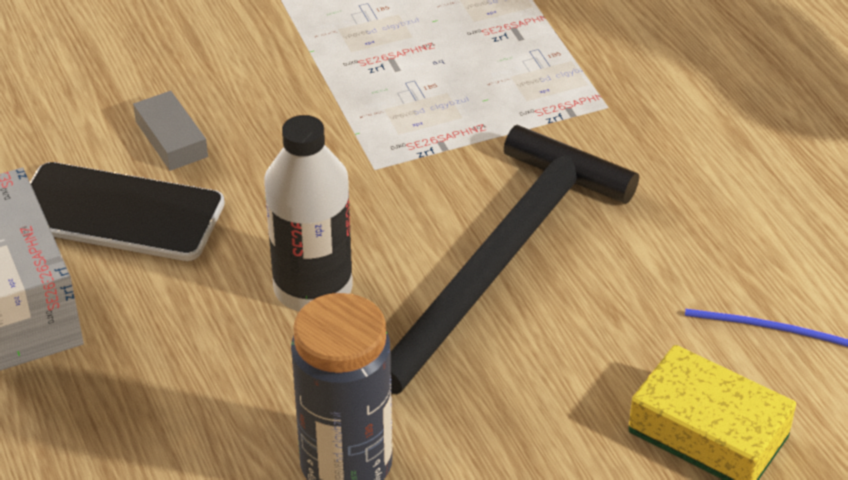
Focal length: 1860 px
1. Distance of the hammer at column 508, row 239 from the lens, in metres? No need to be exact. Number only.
1.4
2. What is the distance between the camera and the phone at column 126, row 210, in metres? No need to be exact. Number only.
1.5
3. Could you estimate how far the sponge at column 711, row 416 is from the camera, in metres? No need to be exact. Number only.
1.3
